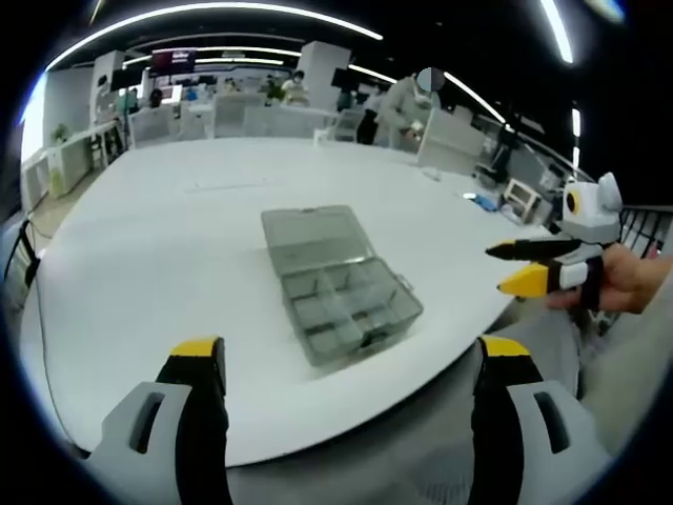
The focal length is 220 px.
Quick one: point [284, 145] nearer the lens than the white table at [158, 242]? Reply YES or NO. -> NO
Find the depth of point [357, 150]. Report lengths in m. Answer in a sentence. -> Looking through the camera, point [357, 150] is about 1.141 m away.
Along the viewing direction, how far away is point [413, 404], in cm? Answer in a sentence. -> The camera sees point [413, 404] at a depth of 22.0 cm.
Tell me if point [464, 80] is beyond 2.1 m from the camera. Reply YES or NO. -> YES
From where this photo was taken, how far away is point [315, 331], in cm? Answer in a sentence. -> Point [315, 331] lies at roughly 27.4 cm from the camera.
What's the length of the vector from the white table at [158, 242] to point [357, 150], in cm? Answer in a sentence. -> A straight line from the white table at [158, 242] to point [357, 150] would be 105.5 cm long.
